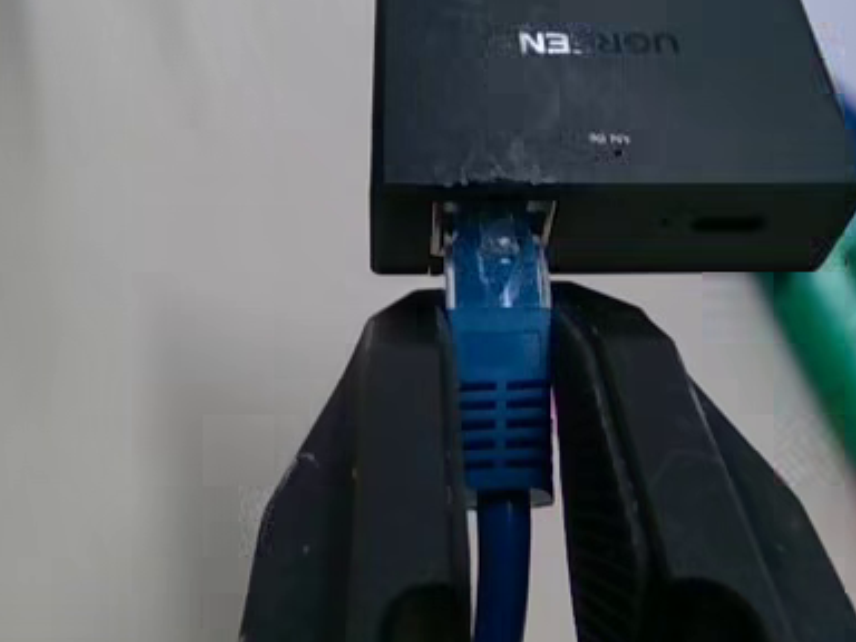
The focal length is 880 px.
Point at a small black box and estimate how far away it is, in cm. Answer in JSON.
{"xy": [631, 81], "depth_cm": 10.0}
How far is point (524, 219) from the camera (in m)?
0.10
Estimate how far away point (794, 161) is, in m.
0.09
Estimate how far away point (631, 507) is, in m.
0.07
